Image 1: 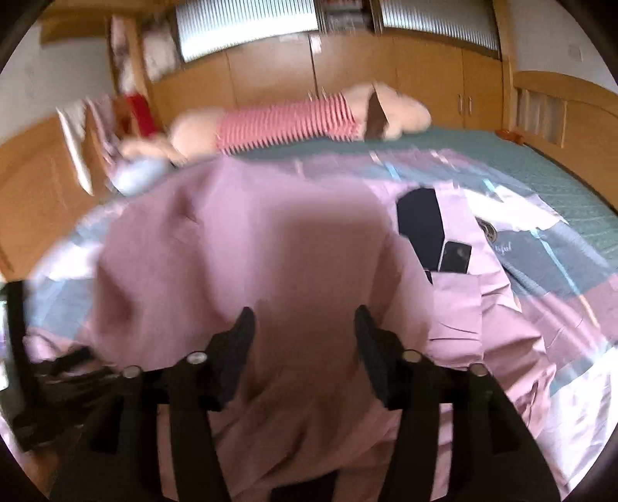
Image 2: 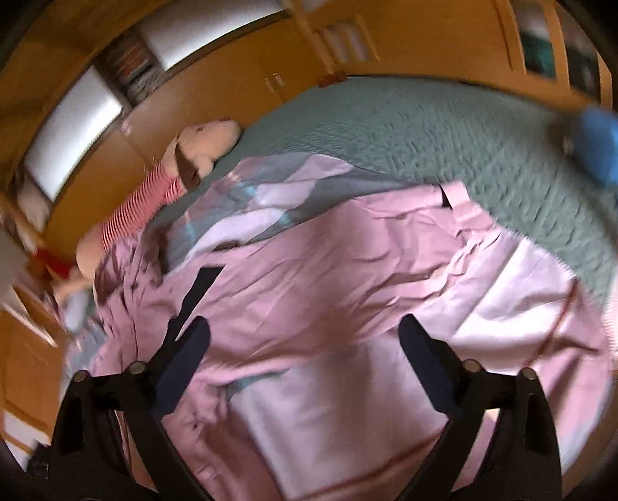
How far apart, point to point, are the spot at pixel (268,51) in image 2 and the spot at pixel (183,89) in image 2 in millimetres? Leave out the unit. 479
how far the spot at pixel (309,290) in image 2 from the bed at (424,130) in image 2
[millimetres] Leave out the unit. 409
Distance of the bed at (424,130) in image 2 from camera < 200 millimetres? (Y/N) N
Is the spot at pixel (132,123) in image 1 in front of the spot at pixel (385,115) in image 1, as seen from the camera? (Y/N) N
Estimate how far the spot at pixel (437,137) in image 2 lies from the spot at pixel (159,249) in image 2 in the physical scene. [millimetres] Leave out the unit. 730
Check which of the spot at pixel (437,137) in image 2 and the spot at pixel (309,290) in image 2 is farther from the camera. spot at pixel (437,137) in image 2
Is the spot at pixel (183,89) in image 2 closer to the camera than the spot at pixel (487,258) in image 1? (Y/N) N
